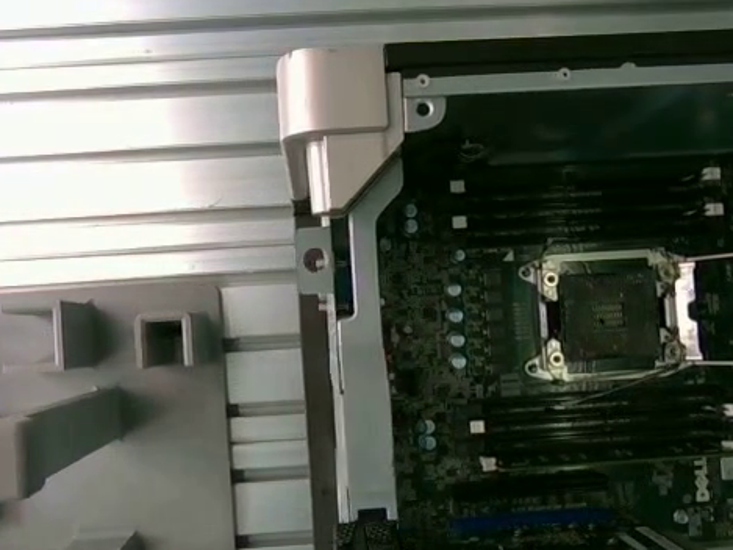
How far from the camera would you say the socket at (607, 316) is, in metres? 0.370m
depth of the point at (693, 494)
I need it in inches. 14.5in
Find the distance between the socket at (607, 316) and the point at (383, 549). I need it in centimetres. 26.7cm
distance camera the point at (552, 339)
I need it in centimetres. 36.7cm
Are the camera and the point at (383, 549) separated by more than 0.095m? yep
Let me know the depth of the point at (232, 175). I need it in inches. 15.0in
